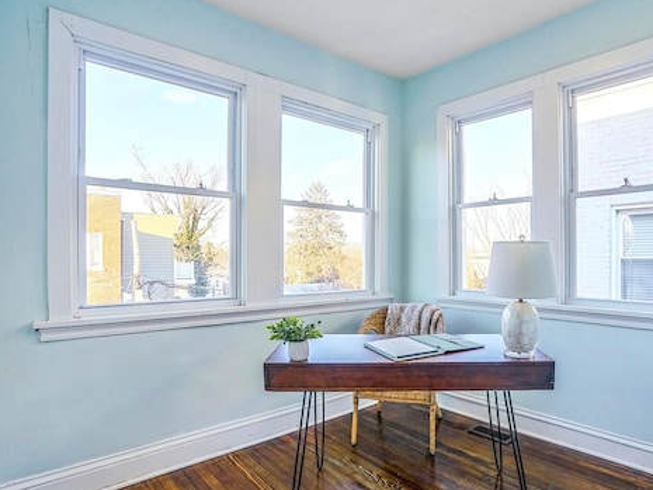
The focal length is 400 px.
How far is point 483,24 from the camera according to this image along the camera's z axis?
8.83 feet

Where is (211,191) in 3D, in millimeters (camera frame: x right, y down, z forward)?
(-717, -335, 2709)

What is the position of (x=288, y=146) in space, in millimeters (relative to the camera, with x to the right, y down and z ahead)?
(-263, -723, 3085)

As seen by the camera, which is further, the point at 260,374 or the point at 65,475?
the point at 260,374

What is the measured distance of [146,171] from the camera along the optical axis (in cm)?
252

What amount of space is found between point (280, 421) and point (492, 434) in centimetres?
142

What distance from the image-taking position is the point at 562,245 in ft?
8.18

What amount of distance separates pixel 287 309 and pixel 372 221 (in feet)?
3.72

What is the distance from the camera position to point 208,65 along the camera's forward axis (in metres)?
2.65

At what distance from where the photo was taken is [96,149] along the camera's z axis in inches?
93.2

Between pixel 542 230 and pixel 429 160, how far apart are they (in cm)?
119

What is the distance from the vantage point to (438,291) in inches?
129

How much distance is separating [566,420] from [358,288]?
1.81 meters

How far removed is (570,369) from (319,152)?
7.83 feet

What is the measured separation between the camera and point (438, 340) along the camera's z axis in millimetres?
2122

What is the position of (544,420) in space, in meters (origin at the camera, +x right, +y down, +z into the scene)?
(1.46, 1.18, 2.50)

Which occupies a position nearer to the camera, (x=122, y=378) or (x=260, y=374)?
(x=122, y=378)

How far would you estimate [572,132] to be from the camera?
2529 millimetres

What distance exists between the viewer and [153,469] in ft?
7.73

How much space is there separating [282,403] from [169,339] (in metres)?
0.92

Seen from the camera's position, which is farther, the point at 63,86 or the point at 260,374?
the point at 260,374
